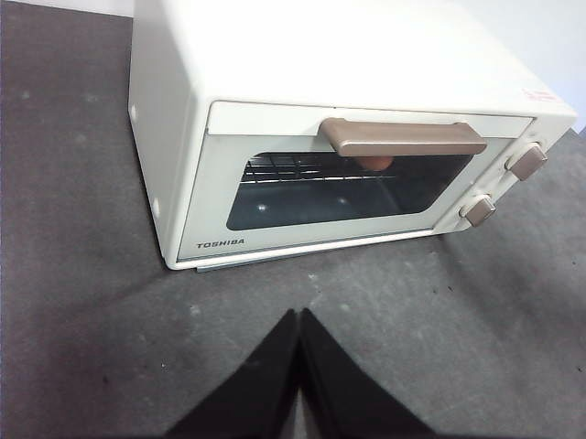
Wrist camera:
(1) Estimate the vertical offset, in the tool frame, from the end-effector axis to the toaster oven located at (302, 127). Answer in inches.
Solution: up by 1.3in
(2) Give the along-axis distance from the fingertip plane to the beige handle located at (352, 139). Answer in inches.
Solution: 6.0in
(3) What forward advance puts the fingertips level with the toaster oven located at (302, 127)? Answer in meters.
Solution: 0.164m
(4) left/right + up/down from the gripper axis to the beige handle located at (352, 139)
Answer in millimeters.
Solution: right by 32mm, then up by 28mm
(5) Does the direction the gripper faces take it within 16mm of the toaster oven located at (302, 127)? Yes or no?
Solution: no
